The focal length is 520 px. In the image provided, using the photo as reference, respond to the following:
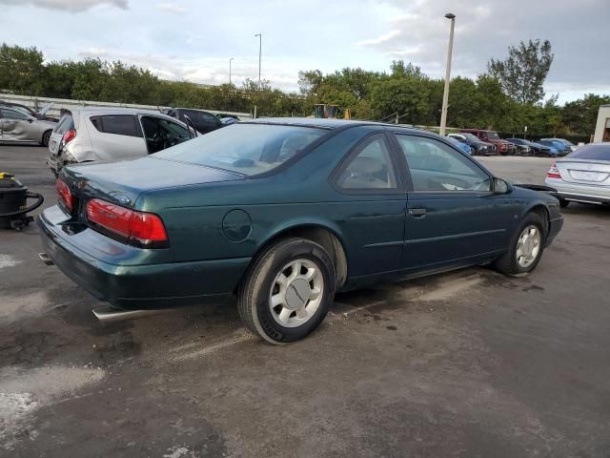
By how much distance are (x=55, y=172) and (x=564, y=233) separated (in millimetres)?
8566

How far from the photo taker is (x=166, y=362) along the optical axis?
321 centimetres

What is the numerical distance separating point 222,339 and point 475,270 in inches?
126

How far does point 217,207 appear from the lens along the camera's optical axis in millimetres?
3014

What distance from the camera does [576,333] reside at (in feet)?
13.2

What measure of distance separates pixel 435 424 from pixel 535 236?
3.46 m

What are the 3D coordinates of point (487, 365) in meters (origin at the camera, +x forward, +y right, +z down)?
(3.39, 1.19, 0.89)

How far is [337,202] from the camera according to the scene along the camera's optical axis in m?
3.57

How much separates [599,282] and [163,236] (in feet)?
15.5

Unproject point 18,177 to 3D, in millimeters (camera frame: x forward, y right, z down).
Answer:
(10172, -5615, -1000)

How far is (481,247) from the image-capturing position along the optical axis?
4820 millimetres

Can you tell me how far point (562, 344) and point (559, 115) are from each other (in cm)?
7444

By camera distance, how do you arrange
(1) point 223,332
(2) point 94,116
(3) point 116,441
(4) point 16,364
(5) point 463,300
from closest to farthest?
(3) point 116,441, (4) point 16,364, (1) point 223,332, (5) point 463,300, (2) point 94,116

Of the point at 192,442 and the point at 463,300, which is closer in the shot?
the point at 192,442

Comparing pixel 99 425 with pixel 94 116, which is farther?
pixel 94 116

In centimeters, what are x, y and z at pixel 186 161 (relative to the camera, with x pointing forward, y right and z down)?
(378, -86, -49)

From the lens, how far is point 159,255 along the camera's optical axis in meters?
2.88

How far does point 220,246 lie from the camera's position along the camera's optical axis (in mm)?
3045

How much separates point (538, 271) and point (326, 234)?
3307mm

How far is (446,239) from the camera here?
172 inches

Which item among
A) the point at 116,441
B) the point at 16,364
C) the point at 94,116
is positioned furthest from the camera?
the point at 94,116

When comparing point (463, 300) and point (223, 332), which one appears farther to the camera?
point (463, 300)

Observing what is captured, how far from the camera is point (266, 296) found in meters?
3.27
